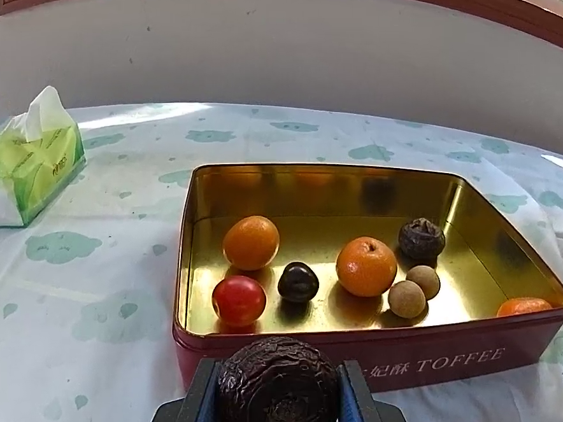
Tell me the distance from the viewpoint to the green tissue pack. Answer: 278 millimetres
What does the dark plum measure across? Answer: 25 millimetres
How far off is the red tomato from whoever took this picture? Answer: 217 millimetres
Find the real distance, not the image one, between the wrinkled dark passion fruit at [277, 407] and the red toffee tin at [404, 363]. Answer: 105 millimetres
